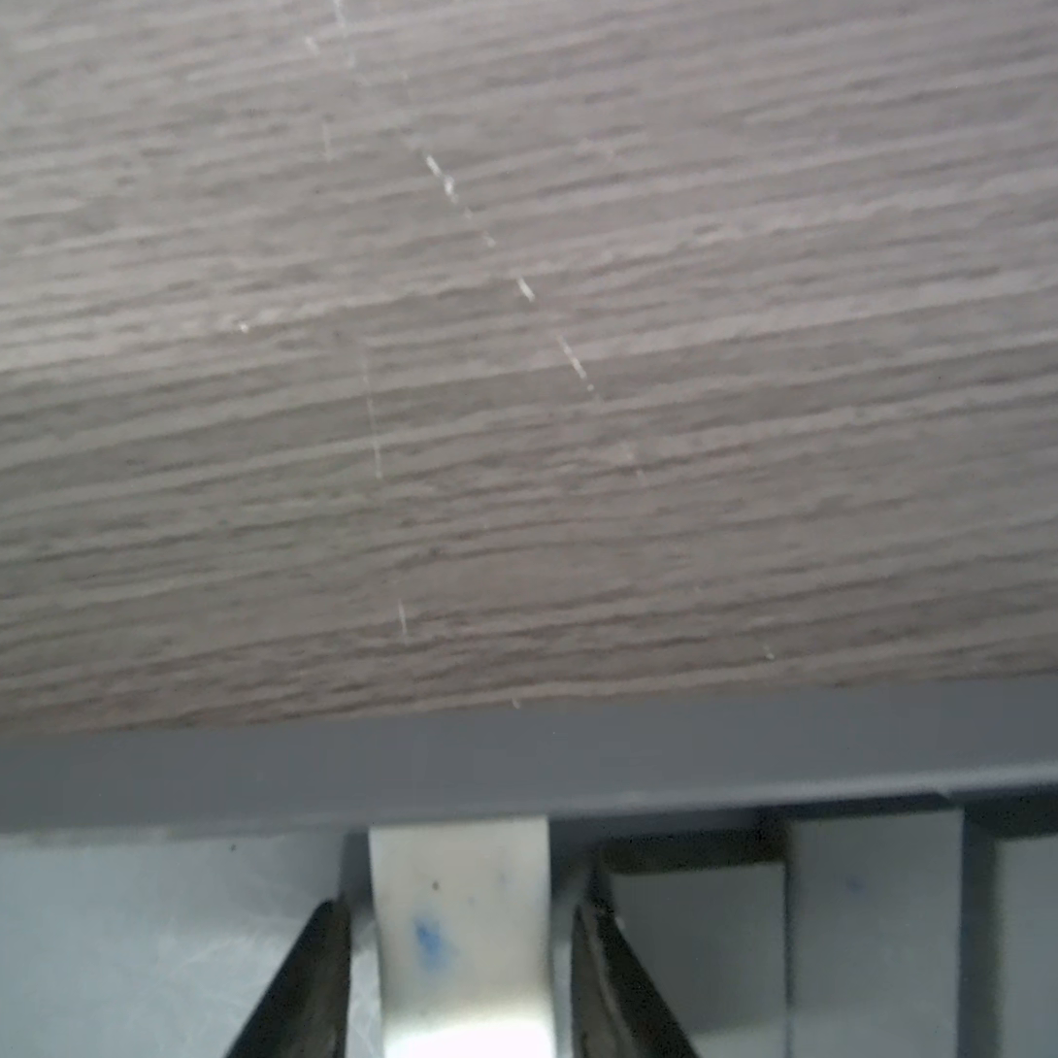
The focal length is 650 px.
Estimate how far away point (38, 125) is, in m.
0.086
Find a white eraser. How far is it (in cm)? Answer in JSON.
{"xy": [462, 941], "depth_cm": 8.2}
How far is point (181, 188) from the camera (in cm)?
8.8
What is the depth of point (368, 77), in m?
0.086
